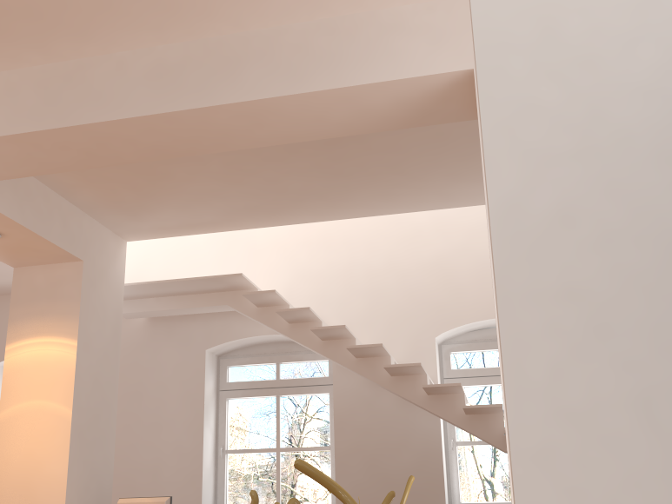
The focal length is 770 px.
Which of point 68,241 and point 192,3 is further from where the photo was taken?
point 68,241

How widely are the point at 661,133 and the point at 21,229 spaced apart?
17.3 feet

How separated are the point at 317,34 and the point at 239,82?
46 cm

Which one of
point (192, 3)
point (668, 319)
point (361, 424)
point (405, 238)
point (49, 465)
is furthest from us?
point (405, 238)

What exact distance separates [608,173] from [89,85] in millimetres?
3716

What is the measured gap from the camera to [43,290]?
20.0ft

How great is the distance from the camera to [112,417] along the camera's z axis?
630cm

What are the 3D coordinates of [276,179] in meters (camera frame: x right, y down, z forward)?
(-0.44, -0.53, 5.68)

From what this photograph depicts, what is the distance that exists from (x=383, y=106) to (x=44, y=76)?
1.84 m

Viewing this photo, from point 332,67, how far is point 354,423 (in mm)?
4211

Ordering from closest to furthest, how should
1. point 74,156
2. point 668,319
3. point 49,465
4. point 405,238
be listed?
1. point 668,319
2. point 74,156
3. point 49,465
4. point 405,238

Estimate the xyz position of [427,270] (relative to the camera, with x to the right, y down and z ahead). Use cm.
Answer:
(88, 18, 747)

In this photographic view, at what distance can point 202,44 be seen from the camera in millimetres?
3979

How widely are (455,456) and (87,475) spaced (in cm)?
332

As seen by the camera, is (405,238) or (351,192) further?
(405,238)

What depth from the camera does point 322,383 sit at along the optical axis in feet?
25.2

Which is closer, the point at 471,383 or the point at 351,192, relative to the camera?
the point at 351,192

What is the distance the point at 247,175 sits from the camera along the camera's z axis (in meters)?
5.61

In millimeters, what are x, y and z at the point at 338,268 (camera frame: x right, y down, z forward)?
(25, 170, 7666)

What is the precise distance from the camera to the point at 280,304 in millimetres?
6923

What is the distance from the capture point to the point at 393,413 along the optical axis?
711 centimetres

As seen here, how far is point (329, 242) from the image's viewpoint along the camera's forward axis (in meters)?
7.77

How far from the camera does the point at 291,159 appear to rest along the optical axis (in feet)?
17.6
